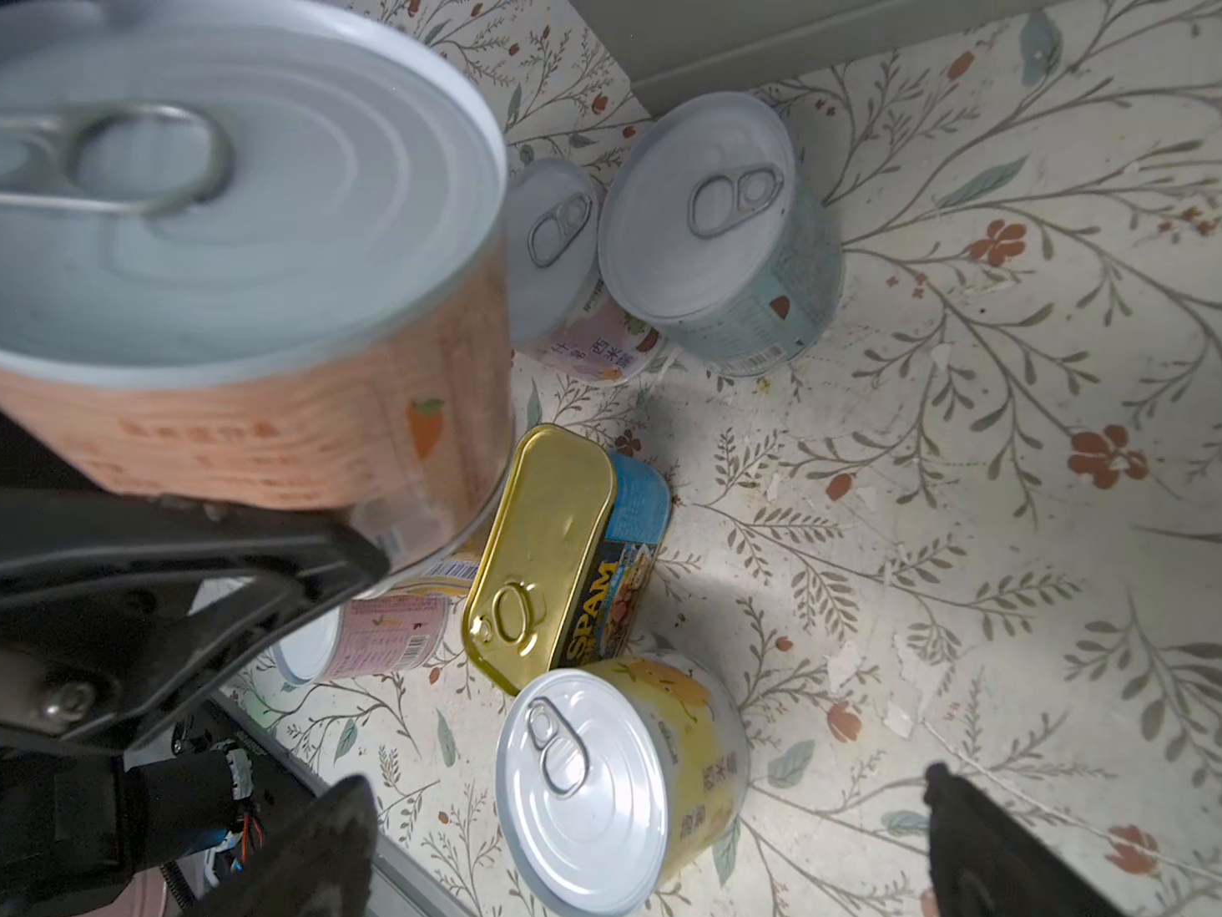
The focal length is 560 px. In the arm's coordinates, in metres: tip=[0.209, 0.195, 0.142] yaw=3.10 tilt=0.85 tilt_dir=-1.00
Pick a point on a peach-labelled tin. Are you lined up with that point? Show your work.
Peach-labelled tin: pixel (197, 252)
Going straight down, the gripper lands at: (846, 700)
Error right in the image ≈ -0.043 m
Error up in the image ≈ 0.080 m
Image right, in the arm's axes = (cos(yaw), sin(yaw)) = (cos(3.10), sin(3.10)) = (-0.999, 0.042)
Image up, in the arm's axes = (-sin(yaw), cos(yaw)) = (-0.042, -0.999)
Move = error right × image right + error up × image up = -0.043 × (-0.999, 0.042) + 0.080 × (-0.042, -0.999) = (0.040, -0.082) m
New position = tip + move = (0.209, 0.195) + (0.040, -0.082) = (0.249, 0.113) m
Length of the move = √(0.040² + (-0.082)²) = 0.091 m
Lined up (within 0.02 m)? 0.091 ≥ 0.02, so no
